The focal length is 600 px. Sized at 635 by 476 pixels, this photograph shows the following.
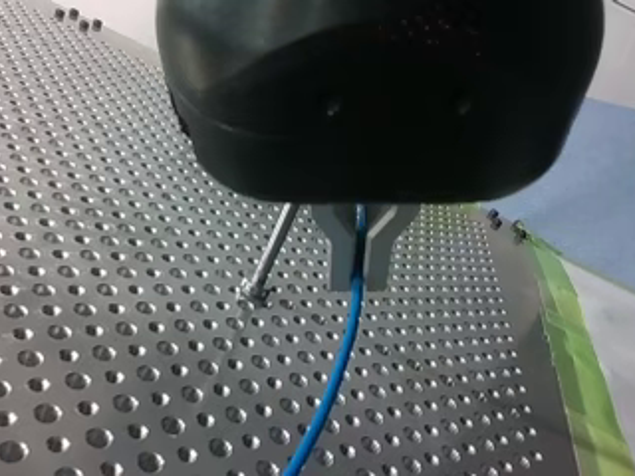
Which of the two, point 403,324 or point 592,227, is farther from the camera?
point 592,227

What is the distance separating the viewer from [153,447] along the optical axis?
217mm

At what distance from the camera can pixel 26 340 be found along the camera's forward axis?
9.30 inches

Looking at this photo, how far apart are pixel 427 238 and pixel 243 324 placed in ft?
0.875

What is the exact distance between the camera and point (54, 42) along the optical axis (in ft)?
1.891

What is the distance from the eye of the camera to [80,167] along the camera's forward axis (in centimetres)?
38.0

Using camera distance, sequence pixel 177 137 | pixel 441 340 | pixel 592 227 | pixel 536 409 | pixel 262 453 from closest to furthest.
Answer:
pixel 262 453 → pixel 536 409 → pixel 441 340 → pixel 177 137 → pixel 592 227

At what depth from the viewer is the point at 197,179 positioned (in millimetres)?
437

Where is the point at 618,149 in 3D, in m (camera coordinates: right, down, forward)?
(0.491, -0.144, 1.001)

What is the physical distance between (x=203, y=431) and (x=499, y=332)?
25.8cm

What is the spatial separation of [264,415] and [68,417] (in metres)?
0.081

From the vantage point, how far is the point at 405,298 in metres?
0.410

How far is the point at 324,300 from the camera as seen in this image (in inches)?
14.29

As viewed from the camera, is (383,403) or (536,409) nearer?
(383,403)

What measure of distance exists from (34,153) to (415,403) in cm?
27.0

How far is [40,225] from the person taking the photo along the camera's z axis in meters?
0.308

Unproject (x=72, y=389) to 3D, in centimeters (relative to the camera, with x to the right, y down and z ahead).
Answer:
(-9.2, 5.7, 22.4)

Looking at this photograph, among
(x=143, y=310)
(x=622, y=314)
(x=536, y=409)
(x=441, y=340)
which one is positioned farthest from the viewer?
(x=622, y=314)

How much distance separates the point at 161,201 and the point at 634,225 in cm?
75.5

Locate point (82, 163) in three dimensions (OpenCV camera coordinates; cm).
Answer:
(-15.0, -4.7, 38.6)

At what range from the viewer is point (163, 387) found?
244 mm

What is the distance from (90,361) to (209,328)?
0.219 feet
